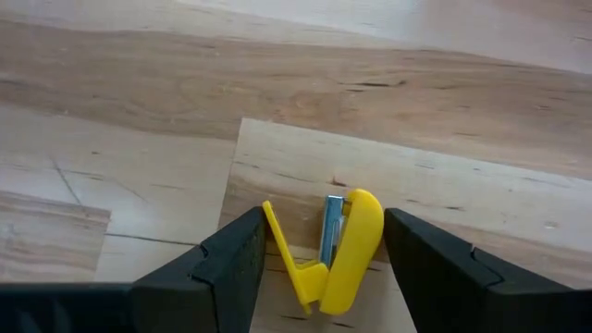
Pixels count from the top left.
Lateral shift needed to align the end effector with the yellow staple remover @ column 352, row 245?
0.3 in to the right to line up with the yellow staple remover @ column 352, row 245.
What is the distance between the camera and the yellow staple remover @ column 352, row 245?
Looks like 3.8 in.
